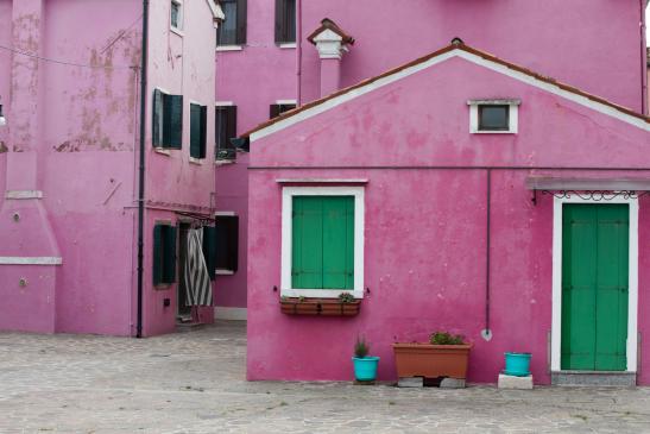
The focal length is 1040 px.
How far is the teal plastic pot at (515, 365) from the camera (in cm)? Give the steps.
Edge pixels: (504, 364), (530, 364)
Real span: about 32.3 cm
Span in pixels = 530 - 504 = 26 px
Distance from the camera = focal length * real span / span in pixels = 1040 * 32.3 / 26 = 1292.0 cm
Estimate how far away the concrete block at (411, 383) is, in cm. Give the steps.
Edge pixels: (397, 382), (423, 382)
Real span: about 34.0 cm
Span in pixels = 423 - 397 = 26 px
Distance from the camera = focal length * real span / span in pixels = 1040 * 34.0 / 26 = 1360.0 cm
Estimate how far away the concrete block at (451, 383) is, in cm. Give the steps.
Edge pixels: (439, 382), (466, 384)
Real span: about 33.0 cm
Span in pixels = sqrt((466 - 439)^2 + (384 - 382)^2) = 27 px
Distance from the camera = focal length * real span / span in pixels = 1040 * 33.0 / 27 = 1271.1 cm
